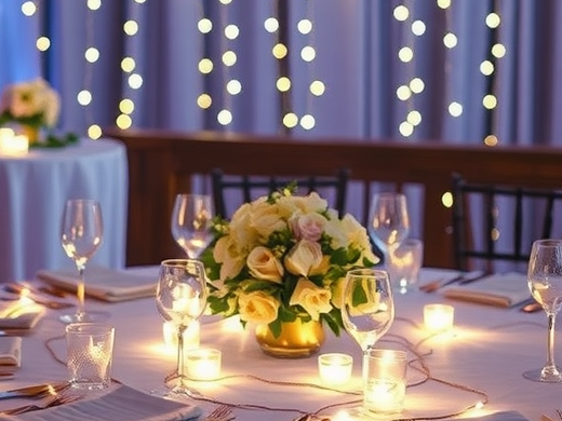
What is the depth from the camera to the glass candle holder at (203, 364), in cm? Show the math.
Edge pixels: (184, 364), (221, 364)
Actual size across the line of sight ≈ 5.3 cm
Size in the image = 221 − 184 = 37 px
Focal length ≈ 1360 px
Depth = focal length × actual size / size in the image = 1360 × 5.3 / 37 = 194.8 cm
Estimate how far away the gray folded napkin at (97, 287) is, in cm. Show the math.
Edge pixels: (37, 278), (156, 284)
Actual size across the line of sight ≈ 22.1 cm
Size in the image = √((156 − 37)² + (284 − 278)²) = 119 px
Depth = focal length × actual size / size in the image = 1360 × 22.1 / 119 = 252.6 cm
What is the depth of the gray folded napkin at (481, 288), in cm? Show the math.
Edge pixels: (445, 298), (528, 287)
Actual size across the line of sight ≈ 15.4 cm
Size in the image = √((528 − 445)² + (298 − 287)²) = 84 px
Depth = focal length × actual size / size in the image = 1360 × 15.4 / 84 = 249.3 cm
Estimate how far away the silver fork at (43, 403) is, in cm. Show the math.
Edge pixels: (0, 414), (71, 387)
Actual size across the line of sight ≈ 10.0 cm
Size in the image = √((71 − 0)² + (414 − 387)²) = 76 px
Depth = focal length × actual size / size in the image = 1360 × 10.0 / 76 = 178.9 cm
